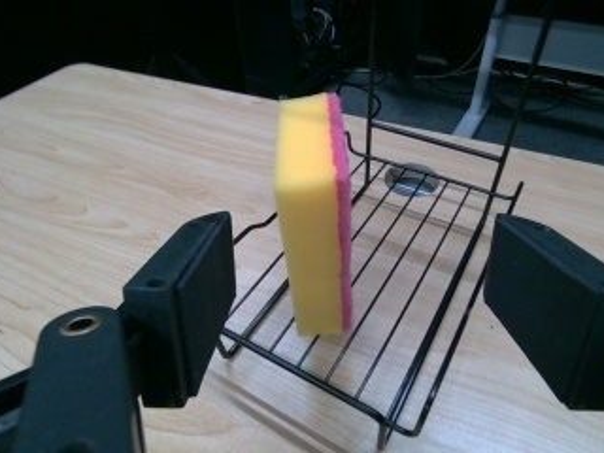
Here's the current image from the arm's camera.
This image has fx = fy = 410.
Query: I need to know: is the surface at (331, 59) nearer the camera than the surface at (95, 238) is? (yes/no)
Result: No
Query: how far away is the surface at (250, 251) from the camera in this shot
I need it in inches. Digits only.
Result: 12.9
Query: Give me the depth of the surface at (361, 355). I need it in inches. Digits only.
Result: 10.0
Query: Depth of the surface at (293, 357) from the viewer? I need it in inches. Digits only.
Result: 10.2
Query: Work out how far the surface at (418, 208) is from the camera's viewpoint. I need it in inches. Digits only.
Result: 13.5
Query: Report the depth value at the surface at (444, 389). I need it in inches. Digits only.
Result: 9.2
